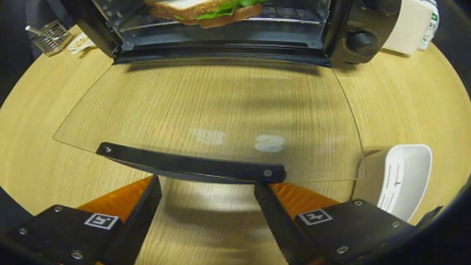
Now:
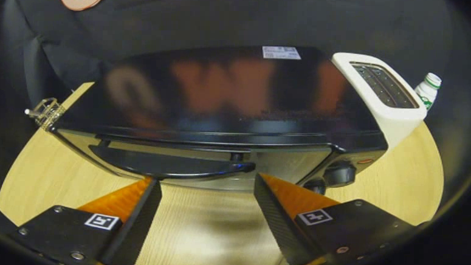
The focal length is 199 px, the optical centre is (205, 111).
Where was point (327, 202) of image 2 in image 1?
on the gripper
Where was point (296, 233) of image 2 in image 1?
on the gripper
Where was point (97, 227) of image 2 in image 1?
on the gripper
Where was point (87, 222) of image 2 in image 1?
on the gripper
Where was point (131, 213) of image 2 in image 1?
on the gripper
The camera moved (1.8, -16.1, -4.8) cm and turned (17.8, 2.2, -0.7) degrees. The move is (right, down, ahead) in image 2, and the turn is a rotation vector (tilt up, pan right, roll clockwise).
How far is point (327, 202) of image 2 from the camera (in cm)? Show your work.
Same point in image 1: it moves with the camera, so can't triangulate
Depth by eye ≈ 9.0 cm
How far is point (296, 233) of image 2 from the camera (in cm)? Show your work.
Same point in image 1: it moves with the camera, so can't triangulate
Depth by eye ≈ 6.6 cm
